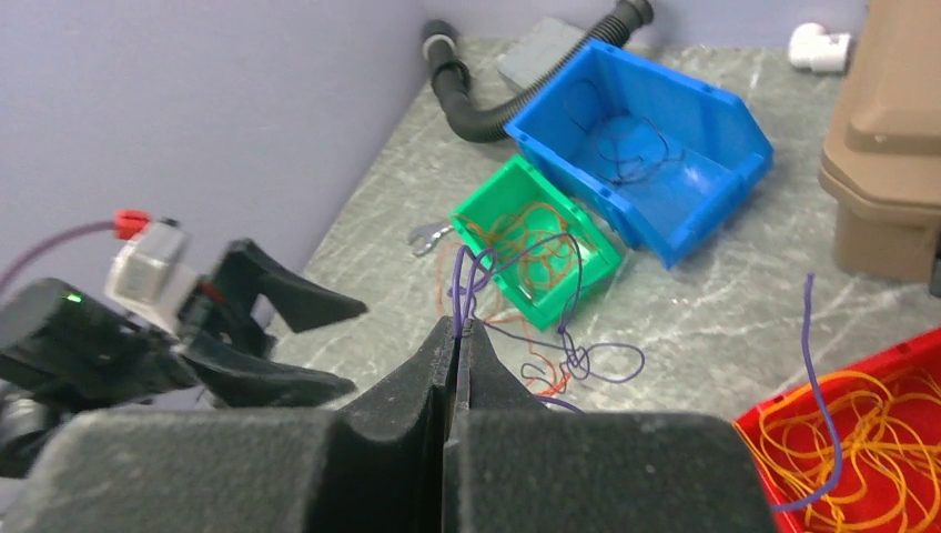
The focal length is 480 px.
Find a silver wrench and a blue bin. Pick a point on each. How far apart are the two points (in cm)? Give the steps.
Silver wrench: at (426, 233), depth ≈ 71.8 cm
Blue bin: at (645, 141), depth ≈ 60.3 cm
Gap in the image plane ≈ 30.7 cm
Depth gap = 71.8 - 60.3 = 11.5 cm
Straight-line distance = √(gap in the image plane² + depth gap²) = √(30.7² + 11.5²) = 32.8 cm
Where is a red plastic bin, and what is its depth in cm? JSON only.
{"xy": [916, 354], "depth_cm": 33.4}
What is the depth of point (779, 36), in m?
0.563
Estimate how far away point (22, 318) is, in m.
0.315
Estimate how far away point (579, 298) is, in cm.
55.7
